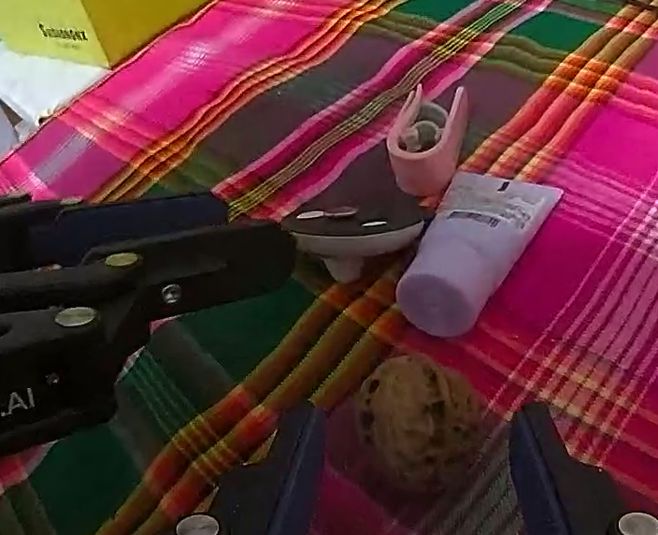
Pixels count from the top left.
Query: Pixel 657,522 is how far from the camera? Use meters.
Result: Approximately 0.070m.
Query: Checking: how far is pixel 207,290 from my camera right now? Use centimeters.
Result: I'd estimate 13.1cm.
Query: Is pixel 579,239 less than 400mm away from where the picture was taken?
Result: Yes
